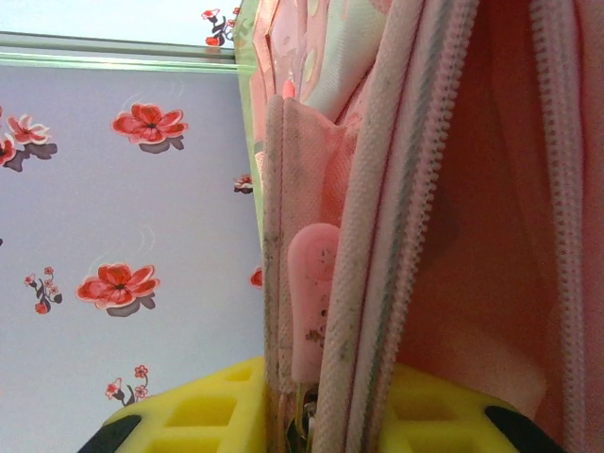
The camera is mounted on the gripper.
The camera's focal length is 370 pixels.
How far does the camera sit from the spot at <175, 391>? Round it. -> 7 cm
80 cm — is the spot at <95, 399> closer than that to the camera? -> Yes
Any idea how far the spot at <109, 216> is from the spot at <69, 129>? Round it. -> 15 cm
